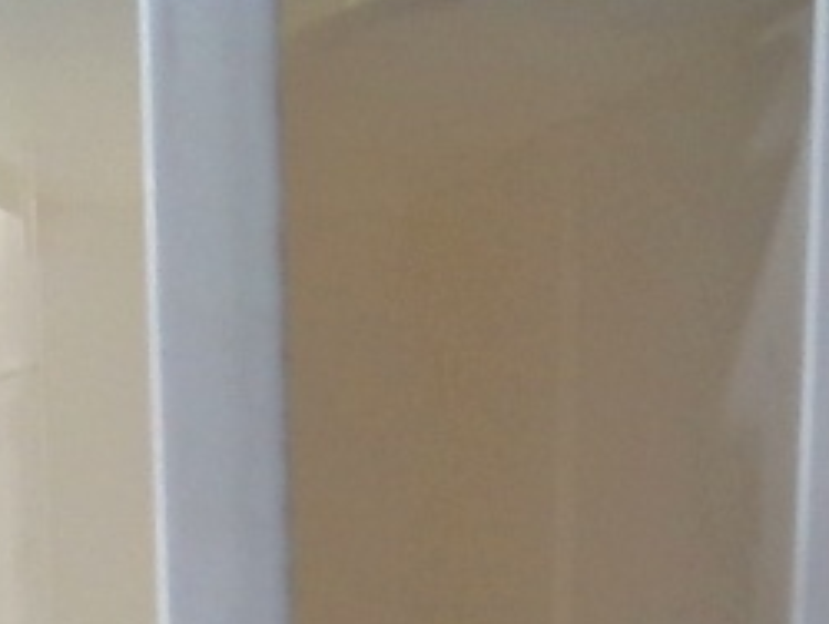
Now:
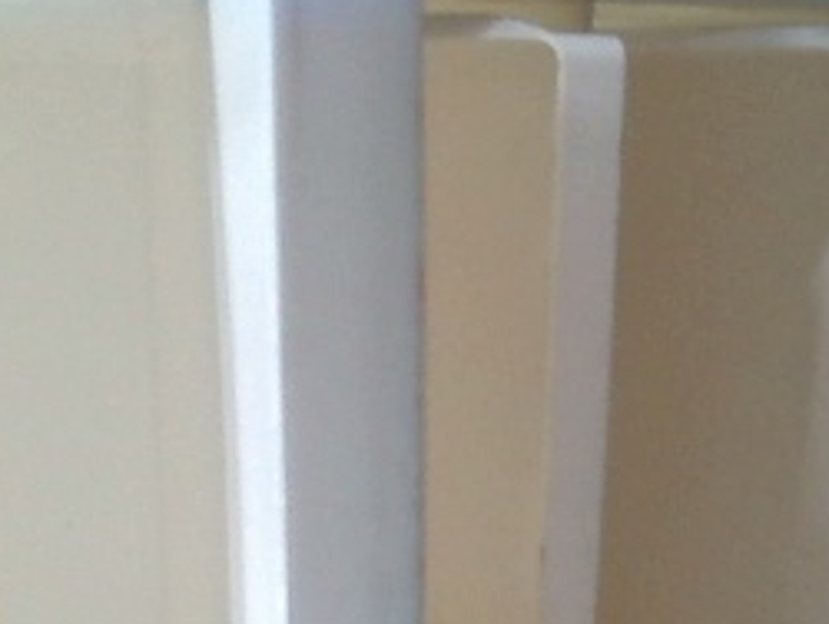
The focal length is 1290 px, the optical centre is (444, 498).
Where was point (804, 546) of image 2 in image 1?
out of view
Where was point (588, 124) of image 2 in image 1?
out of view
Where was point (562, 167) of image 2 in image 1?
out of view
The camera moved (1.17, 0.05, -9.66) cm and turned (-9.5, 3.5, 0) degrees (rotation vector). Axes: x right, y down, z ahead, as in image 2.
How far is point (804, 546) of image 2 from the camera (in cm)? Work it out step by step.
In image 1: out of view, so can't triangulate
Estimated depth ≈ 28.0 cm
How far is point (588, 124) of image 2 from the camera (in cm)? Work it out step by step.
In image 1: out of view, so can't triangulate
Estimated depth ≈ 22.1 cm
